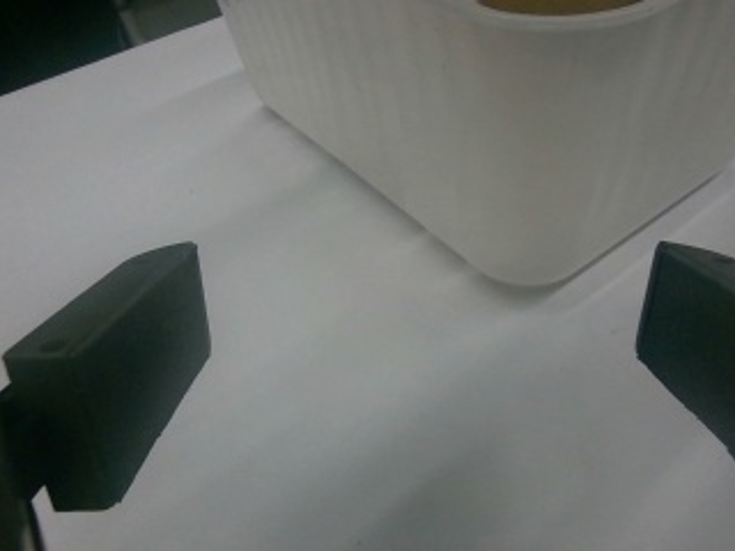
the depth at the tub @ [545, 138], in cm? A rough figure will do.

12

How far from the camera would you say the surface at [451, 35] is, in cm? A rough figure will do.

12

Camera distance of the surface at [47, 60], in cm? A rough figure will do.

130

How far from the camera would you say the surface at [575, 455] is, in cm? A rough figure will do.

13

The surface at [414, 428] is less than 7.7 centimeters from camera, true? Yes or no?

no

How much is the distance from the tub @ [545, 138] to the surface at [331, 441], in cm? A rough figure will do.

10

